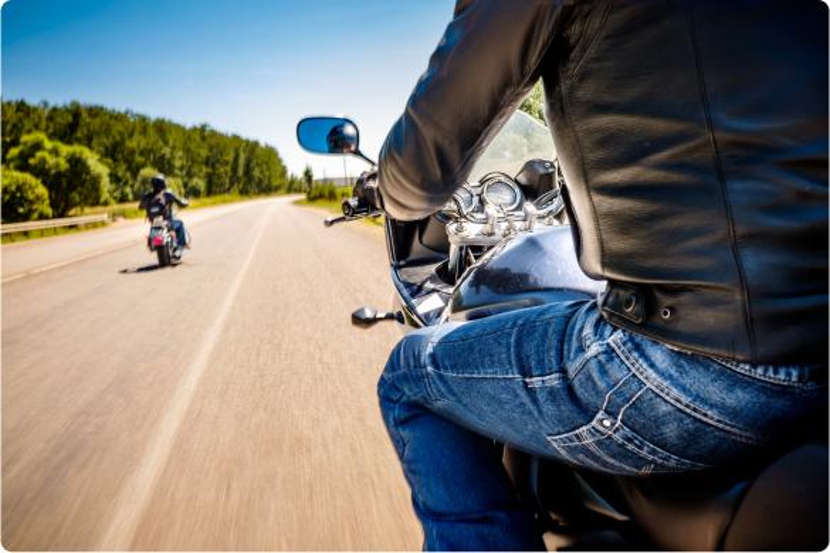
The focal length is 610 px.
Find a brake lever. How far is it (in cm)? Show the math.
Position in the image: (351, 217)
Edge pixels: (324, 223), (382, 211)
Apparent size = √((382 - 324)² + (223 - 211)²) = 59 px
Actual size ≈ 10.0 cm
Distance = focal length × actual size / apparent size = 610 × 10.0 / 59 = 103.4 cm
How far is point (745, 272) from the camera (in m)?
0.402
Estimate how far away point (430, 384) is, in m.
0.564
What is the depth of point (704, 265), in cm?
41.3
